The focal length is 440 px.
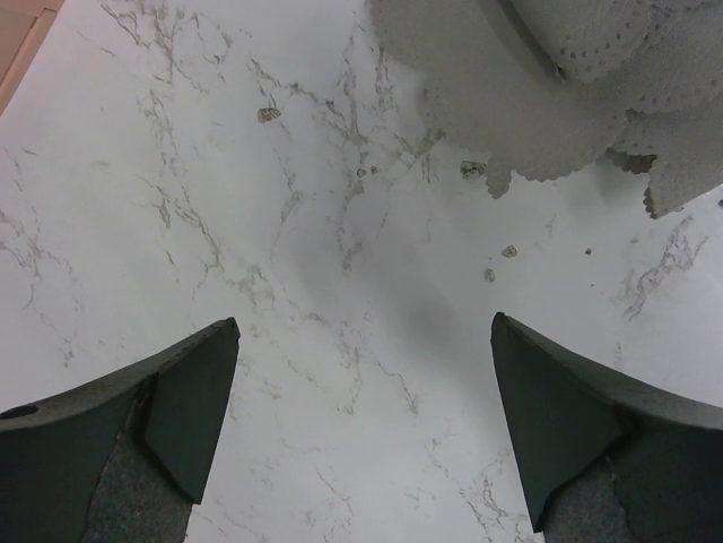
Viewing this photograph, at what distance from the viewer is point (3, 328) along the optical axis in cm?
26.7

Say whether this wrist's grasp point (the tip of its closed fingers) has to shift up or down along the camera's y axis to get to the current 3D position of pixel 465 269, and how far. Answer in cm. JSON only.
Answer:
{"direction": "up", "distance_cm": 2.0}

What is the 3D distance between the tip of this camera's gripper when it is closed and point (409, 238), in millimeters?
46

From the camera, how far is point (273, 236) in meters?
0.195

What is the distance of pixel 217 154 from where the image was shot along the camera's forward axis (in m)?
0.191

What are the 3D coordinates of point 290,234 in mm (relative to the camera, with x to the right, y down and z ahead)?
(-33, -17, 192)

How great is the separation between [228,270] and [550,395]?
153 millimetres

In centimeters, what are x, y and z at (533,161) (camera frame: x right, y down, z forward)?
(5.1, -3.4, 13.5)

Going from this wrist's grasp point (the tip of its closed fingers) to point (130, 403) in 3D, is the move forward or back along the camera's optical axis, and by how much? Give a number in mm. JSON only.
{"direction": "back", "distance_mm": 67}

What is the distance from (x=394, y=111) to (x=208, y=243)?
0.343 feet

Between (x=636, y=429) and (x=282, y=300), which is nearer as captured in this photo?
(x=636, y=429)

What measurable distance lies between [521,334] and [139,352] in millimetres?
205

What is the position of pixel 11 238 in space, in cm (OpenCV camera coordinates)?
(-19.7, -1.9, 24.3)

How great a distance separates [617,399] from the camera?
3.08 inches

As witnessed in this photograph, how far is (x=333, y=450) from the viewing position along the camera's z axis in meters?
0.220

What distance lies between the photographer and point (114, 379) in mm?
93

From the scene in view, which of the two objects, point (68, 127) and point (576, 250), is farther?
point (68, 127)

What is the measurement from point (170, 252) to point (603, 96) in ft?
0.625

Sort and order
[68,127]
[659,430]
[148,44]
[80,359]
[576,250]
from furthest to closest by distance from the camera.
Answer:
[80,359], [68,127], [148,44], [576,250], [659,430]

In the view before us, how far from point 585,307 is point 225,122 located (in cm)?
16.2

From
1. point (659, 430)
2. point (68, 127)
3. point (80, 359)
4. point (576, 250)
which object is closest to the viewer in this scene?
point (659, 430)

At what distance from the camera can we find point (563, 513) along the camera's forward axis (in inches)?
3.77

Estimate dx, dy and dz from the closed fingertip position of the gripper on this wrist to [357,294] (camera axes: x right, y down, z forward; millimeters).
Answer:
(-3, -9, 42)

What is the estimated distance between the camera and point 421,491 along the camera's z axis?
212 millimetres

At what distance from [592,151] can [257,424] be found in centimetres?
19.7

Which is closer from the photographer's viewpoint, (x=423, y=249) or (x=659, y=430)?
(x=659, y=430)

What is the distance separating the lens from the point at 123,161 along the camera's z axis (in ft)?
0.676
